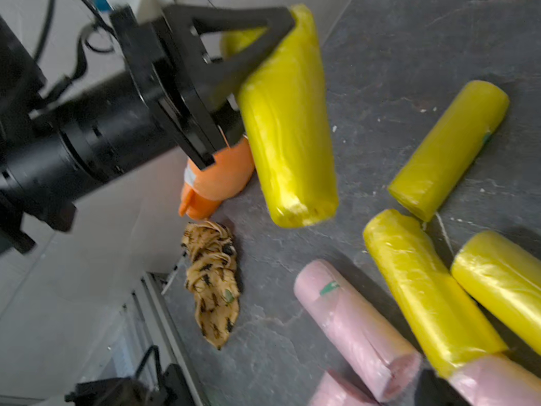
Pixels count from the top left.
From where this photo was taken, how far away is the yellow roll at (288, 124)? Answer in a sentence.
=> From the lens, the yellow roll at (288, 124) is about 19.6 centimetres away.
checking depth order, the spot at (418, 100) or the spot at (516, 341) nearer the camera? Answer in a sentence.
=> Comparing the spot at (418, 100) and the spot at (516, 341), the smaller distance from the camera belongs to the spot at (516, 341).
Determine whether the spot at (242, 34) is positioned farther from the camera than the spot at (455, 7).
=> No
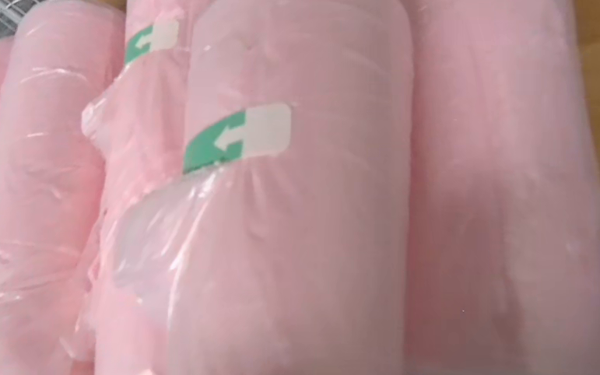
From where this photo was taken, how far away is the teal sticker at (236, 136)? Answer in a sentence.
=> From the lens, the teal sticker at (236, 136) is about 8.8 centimetres away.
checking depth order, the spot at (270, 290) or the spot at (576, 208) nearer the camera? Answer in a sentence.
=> Comparing the spot at (270, 290) and the spot at (576, 208), the smaller distance from the camera belongs to the spot at (270, 290).
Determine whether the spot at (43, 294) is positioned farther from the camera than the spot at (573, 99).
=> Yes
